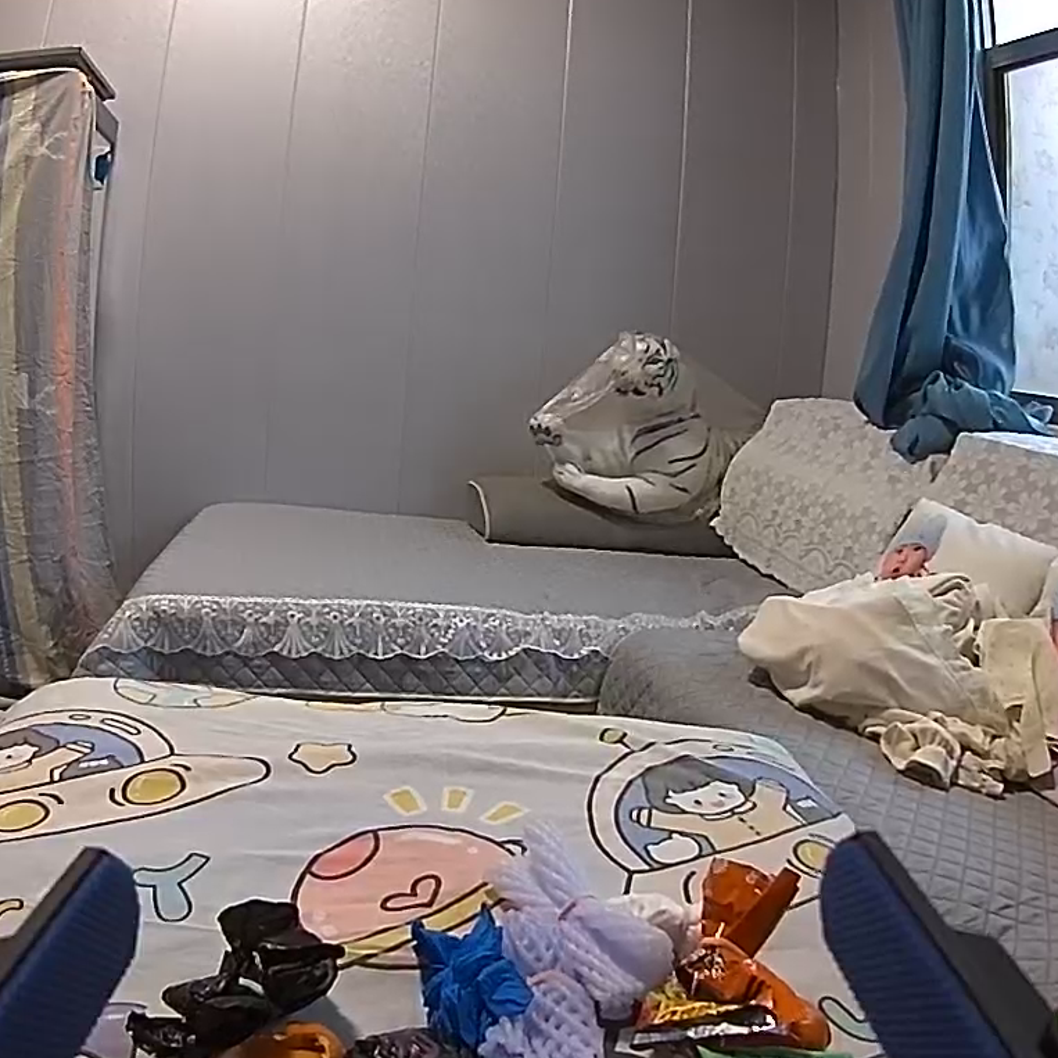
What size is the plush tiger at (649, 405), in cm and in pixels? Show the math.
Physical span: about 48.9 cm
Edges: (601, 507), (677, 349)
Span in the image = sqrt((677 - 601)^2 + (507 - 349)^2) = 175 px
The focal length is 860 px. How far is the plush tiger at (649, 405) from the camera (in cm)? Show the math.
Distance = focal length * physical span / span in the image = 860 * 48.9 / 175 = 240.3 cm
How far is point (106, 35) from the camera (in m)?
1.937
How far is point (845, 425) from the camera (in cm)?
207.6
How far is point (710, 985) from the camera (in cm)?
39.2
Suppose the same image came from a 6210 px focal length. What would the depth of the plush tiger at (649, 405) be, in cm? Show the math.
Distance = focal length * physical span / span in the image = 6210 * 48.9 / 175 = 1735.3 cm
